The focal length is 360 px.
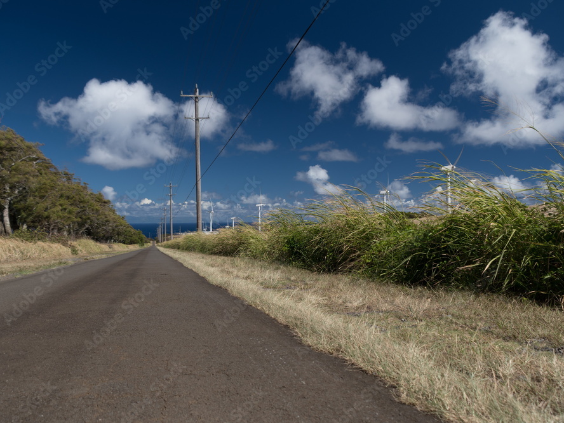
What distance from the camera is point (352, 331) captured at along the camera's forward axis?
342cm

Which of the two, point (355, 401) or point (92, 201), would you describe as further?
point (92, 201)

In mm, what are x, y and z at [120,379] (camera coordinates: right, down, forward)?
(-1170, 1224, 2595)

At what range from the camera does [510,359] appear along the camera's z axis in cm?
256

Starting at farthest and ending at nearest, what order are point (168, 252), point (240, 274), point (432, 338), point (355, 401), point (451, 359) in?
point (168, 252) → point (240, 274) → point (432, 338) → point (451, 359) → point (355, 401)

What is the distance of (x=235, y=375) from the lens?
266cm

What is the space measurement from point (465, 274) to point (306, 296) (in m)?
2.44

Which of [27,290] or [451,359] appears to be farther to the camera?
[27,290]

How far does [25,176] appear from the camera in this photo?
76.3 feet

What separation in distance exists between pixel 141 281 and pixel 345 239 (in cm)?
508

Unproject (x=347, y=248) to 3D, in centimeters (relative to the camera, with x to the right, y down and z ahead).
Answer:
(149, 86, 816)

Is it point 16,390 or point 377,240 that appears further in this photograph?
point 377,240

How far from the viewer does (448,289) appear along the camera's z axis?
212 inches

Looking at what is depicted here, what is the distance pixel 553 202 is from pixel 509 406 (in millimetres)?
3641

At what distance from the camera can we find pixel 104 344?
11.3 ft

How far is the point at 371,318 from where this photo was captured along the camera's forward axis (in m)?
4.19

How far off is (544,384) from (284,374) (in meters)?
1.70

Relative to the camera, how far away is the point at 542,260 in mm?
4409

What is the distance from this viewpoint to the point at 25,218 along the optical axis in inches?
1106

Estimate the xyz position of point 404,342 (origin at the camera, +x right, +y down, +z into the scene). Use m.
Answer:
(1.11, 1.18, 3.21)

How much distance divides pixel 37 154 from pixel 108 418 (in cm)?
3385

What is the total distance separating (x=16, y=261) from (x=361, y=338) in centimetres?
1937

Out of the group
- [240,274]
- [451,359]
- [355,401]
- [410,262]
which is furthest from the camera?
[240,274]
